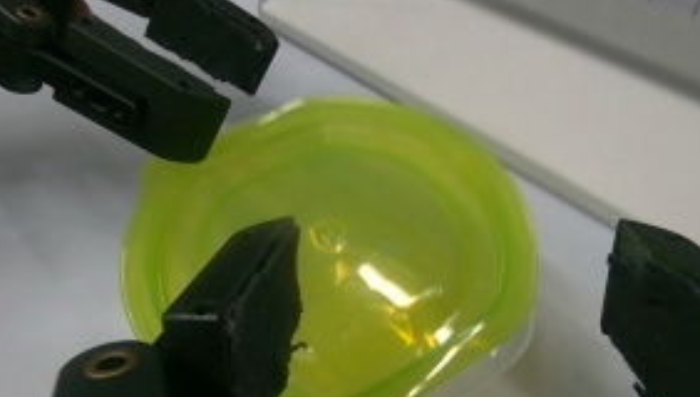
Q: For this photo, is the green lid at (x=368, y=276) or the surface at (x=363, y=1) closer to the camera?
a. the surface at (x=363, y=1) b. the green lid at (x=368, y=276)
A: b
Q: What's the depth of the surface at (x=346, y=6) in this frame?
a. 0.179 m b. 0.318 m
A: b
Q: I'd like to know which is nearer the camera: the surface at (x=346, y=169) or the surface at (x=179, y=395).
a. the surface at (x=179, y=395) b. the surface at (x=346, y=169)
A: a
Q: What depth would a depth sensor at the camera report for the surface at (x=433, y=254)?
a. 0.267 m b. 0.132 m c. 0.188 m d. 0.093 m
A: b
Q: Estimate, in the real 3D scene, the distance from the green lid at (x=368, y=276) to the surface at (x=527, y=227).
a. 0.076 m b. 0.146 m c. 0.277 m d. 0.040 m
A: d
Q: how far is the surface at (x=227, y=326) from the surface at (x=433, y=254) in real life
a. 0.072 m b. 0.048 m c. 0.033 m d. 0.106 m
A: a
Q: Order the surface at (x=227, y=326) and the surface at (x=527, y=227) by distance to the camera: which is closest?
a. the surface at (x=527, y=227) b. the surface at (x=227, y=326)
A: b
